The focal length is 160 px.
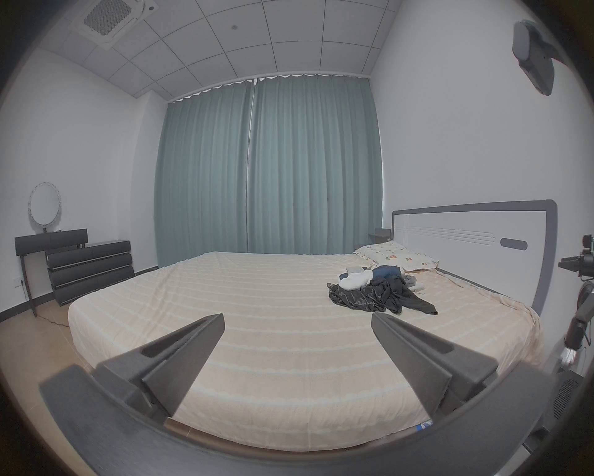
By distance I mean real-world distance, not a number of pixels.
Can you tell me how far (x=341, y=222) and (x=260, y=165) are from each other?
48.41 inches

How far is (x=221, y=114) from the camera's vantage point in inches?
71.71

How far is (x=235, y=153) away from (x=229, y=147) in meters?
0.134

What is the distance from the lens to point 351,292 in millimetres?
645

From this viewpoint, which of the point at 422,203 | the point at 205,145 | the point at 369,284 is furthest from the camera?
the point at 205,145

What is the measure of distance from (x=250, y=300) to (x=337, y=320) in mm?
368

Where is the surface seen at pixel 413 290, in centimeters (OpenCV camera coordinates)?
(57.9, 26.1, 66.5)

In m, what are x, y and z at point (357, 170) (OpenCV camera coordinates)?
(0.765, -0.839, 1.837)

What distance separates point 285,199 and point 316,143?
2.660 ft

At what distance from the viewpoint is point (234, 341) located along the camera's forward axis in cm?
39.5

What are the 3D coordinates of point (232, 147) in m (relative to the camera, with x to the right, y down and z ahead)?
(-0.841, -1.199, 1.871)

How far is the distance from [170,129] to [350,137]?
2780 mm

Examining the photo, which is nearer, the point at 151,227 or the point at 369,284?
the point at 369,284

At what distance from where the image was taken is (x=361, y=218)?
191.1 cm

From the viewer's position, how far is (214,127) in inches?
72.70

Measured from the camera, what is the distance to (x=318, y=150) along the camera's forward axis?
1.830 m

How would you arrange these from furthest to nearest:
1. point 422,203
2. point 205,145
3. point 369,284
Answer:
point 205,145 → point 422,203 → point 369,284

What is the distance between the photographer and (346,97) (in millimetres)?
1717

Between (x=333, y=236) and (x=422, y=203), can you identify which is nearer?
(x=422, y=203)

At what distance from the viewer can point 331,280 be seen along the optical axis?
2.904ft

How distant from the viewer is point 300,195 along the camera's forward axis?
74.98 inches

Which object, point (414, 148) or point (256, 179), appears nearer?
point (414, 148)

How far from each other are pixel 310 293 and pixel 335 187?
149.2cm
